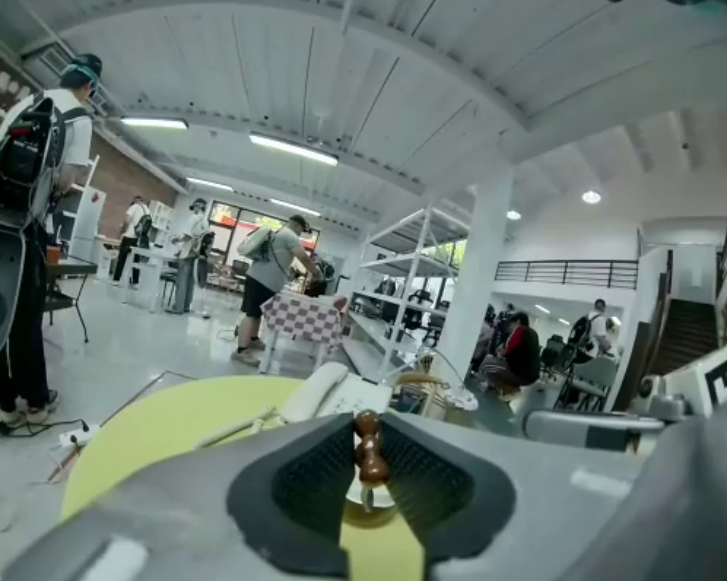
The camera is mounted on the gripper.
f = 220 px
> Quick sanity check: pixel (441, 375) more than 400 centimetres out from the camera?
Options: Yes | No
No
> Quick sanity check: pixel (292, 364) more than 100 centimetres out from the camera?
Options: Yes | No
Yes
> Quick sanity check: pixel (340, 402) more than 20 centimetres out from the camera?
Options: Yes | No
Yes
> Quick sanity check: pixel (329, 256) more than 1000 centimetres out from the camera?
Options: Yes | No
No
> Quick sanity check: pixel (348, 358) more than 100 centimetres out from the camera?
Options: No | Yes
Yes
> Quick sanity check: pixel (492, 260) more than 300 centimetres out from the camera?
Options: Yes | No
No
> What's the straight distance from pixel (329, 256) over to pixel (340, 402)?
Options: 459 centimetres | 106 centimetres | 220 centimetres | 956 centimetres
459 centimetres
